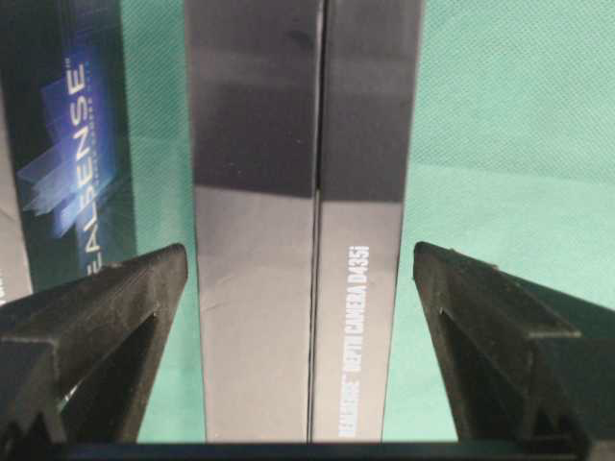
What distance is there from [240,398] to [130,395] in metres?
0.05

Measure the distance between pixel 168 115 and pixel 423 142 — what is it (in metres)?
0.10

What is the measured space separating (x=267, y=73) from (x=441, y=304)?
0.06 meters

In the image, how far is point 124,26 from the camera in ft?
0.75

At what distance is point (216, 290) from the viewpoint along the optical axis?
0.512 feet

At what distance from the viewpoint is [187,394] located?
29.3cm

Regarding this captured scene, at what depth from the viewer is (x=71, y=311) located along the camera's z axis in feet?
0.34

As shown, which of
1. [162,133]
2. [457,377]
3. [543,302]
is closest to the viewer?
[543,302]

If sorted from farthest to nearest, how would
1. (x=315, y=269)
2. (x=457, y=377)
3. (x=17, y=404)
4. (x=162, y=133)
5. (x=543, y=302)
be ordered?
1. (x=162, y=133)
2. (x=315, y=269)
3. (x=457, y=377)
4. (x=543, y=302)
5. (x=17, y=404)

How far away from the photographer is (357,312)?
0.16m

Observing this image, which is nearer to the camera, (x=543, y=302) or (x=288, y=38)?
(x=543, y=302)

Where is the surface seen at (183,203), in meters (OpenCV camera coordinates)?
(-0.050, -0.015, 0.254)

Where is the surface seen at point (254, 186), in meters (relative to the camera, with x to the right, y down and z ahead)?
(-0.012, -0.012, 0.143)

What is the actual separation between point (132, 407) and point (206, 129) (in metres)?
0.06

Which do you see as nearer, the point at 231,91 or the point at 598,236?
the point at 231,91

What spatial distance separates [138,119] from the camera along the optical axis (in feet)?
0.79

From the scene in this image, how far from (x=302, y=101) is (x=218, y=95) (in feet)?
0.06

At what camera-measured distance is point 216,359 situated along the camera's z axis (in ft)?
0.54

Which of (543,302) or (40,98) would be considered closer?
(543,302)

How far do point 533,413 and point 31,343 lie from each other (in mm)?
77

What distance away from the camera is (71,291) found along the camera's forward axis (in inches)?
4.51

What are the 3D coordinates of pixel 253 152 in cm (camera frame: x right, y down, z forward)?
(-1.2, -2.0, 14.0)

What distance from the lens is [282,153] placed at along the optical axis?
140 millimetres
